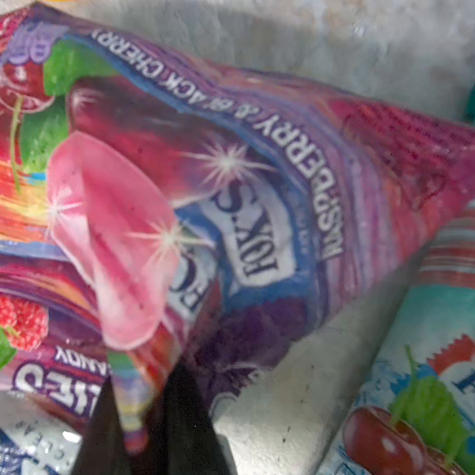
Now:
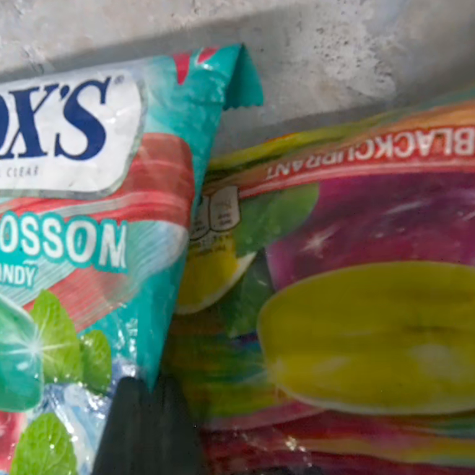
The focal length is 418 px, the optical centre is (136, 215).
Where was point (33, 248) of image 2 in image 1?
out of view
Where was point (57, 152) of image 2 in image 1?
out of view
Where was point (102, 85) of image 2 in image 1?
out of view
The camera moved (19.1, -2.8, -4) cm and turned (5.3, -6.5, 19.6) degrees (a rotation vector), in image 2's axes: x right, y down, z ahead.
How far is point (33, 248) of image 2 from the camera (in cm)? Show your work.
Match in image 1: out of view, so can't triangulate
Estimated depth: about 11.3 cm
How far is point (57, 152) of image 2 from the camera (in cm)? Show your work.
Match in image 1: out of view, so can't triangulate
Estimated depth: about 11.3 cm
